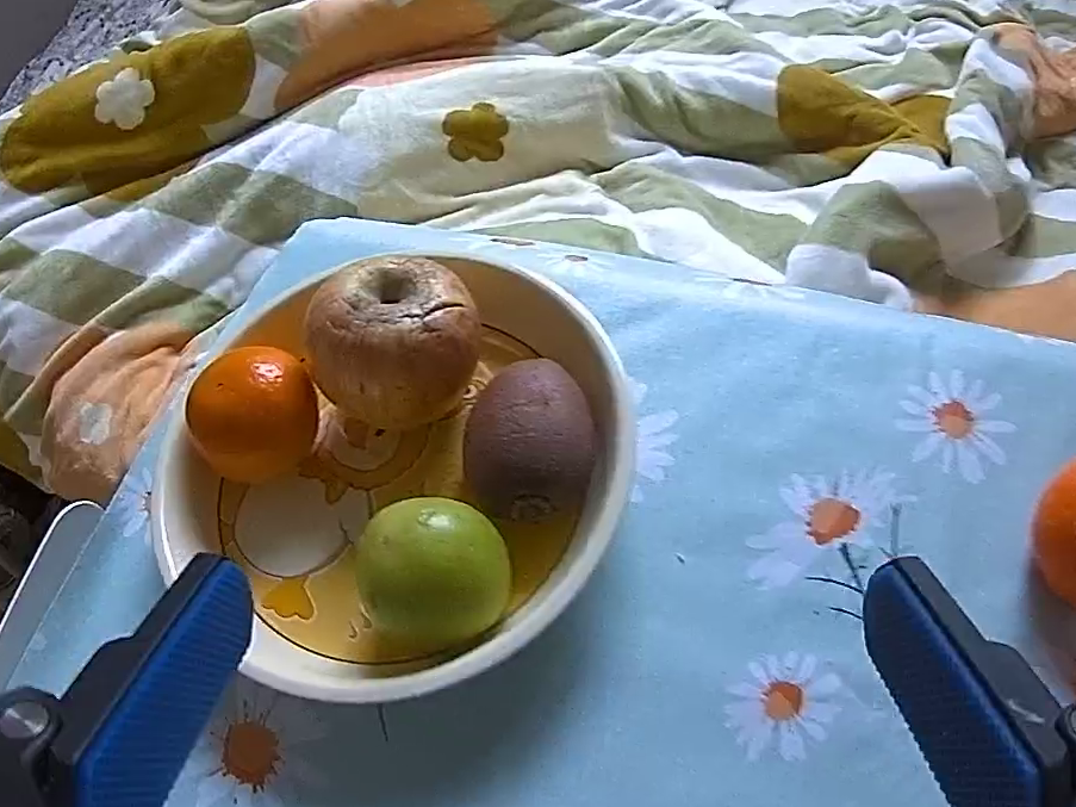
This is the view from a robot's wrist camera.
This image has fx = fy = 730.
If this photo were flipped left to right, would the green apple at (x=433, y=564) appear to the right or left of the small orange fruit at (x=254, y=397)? left
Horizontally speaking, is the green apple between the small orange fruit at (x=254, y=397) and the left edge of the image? no
